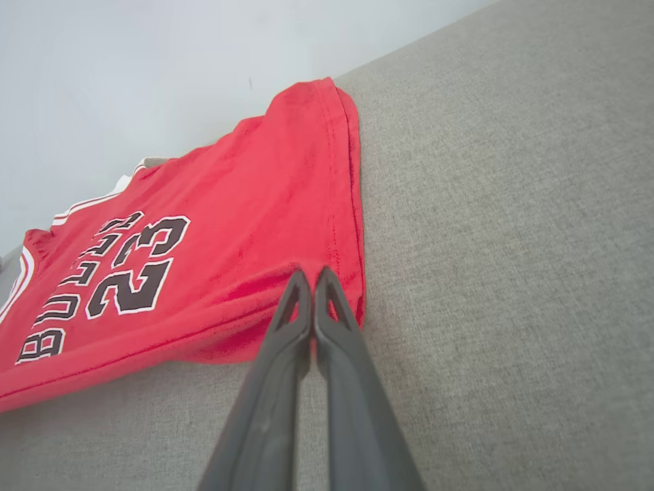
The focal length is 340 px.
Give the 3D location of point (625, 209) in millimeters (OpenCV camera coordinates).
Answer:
(121, -15, 134)

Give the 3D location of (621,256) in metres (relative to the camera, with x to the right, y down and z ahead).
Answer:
(0.110, 0.004, 0.123)

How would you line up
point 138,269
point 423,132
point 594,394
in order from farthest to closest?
point 138,269 > point 423,132 > point 594,394

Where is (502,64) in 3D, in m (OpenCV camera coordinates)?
(0.123, -0.127, 0.241)

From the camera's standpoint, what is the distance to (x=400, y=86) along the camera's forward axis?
11.11 inches

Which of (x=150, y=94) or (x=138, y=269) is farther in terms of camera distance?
(x=150, y=94)

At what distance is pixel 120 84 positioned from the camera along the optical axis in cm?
53.4

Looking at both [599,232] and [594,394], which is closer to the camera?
[594,394]

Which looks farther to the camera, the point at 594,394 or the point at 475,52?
the point at 475,52

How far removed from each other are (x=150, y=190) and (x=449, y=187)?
0.308 m

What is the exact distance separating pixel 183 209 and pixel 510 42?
0.290 m

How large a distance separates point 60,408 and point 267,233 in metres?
0.182

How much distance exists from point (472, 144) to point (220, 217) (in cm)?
17.7

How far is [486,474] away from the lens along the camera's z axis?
102mm

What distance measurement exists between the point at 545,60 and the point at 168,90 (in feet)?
1.693

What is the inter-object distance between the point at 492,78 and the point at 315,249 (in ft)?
0.569

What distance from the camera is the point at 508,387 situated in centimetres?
11.4

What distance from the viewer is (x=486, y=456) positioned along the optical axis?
105 millimetres

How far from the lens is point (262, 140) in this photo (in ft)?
1.003

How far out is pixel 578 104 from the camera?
18.3 centimetres

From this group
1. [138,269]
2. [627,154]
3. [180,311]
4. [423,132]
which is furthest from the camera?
[138,269]

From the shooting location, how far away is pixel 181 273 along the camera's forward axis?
0.745ft

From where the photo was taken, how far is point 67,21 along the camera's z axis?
1.567ft
